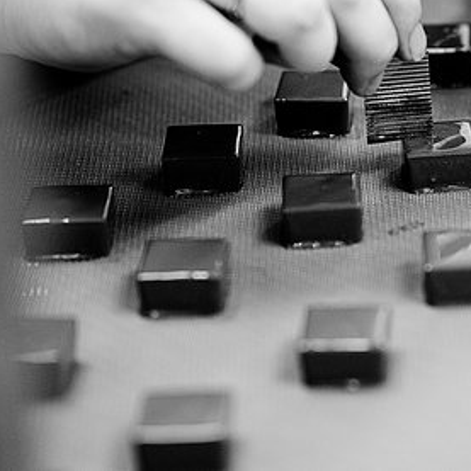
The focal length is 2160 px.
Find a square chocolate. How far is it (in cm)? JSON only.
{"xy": [67, 221], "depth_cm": 58.3}
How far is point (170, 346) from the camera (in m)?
0.55
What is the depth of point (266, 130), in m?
0.65
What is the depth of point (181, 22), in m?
0.55
